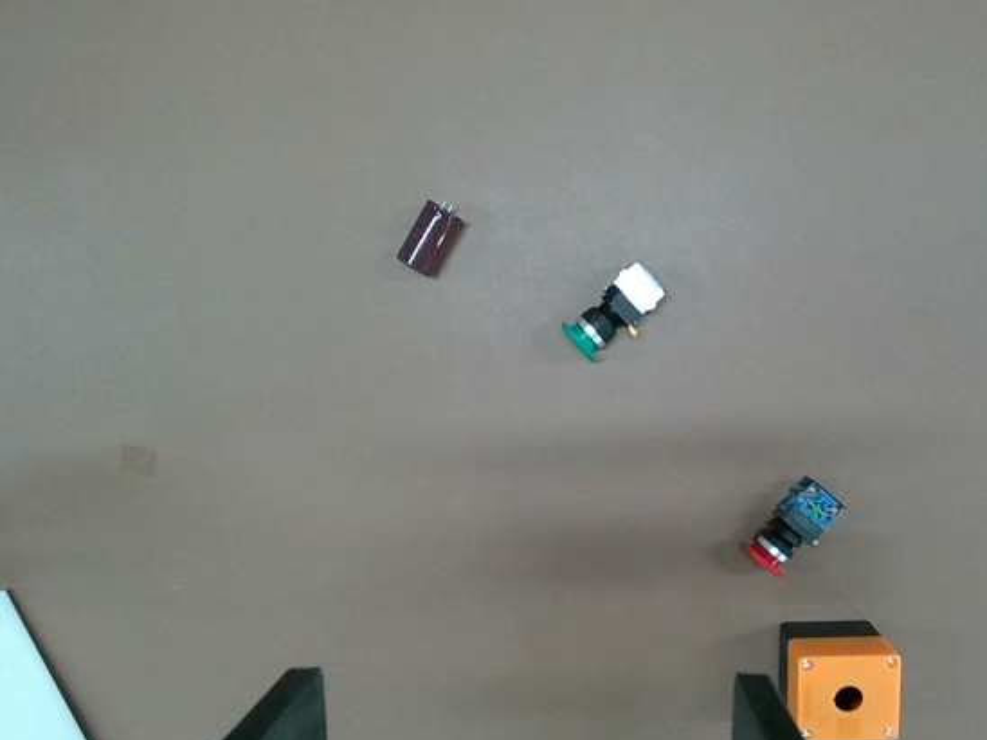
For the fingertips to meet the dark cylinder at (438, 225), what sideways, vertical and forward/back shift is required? 9 cm to the left, then 17 cm up, then 38 cm forward
